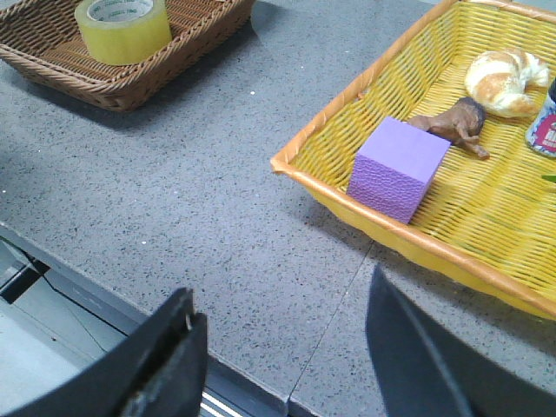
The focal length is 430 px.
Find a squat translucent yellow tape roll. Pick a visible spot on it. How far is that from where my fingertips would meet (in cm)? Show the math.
Where the fingertips would meet: at (286, 315), depth ≈ 11.7 cm
Squat translucent yellow tape roll: at (122, 30), depth ≈ 50.9 cm
Forward = object depth - fingertip depth = 50.9 - 11.7 = 39.2 cm
Right of the fingertips ≈ -18.3 cm
Down from the fingertips ≈ -23.0 cm
Straight-line distance = √(forward² + right² + down²) = √(39.2² + (-18.3)² + (-23.0)²) = 49.0 cm
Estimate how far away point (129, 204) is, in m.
0.412
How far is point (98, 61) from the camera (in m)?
0.552
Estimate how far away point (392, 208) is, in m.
0.362
